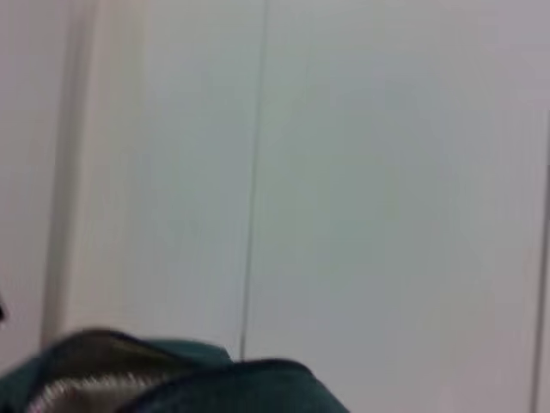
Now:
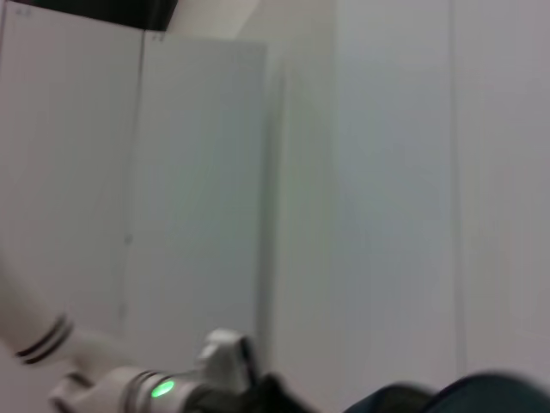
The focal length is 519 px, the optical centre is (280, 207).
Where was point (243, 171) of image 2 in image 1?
[34, 93]
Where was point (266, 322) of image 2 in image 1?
[63, 270]
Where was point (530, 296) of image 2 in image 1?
[313, 253]
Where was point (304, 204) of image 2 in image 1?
[103, 137]
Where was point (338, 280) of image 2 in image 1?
[135, 227]
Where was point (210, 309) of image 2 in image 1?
out of view
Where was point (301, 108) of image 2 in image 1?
[102, 22]
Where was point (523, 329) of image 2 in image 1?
[305, 288]
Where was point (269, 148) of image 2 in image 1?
[68, 68]
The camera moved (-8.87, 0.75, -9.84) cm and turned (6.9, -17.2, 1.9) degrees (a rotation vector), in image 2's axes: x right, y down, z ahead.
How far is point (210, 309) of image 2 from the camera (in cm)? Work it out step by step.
In image 1: out of view, so can't triangulate
Estimated depth ~ 154.1 cm
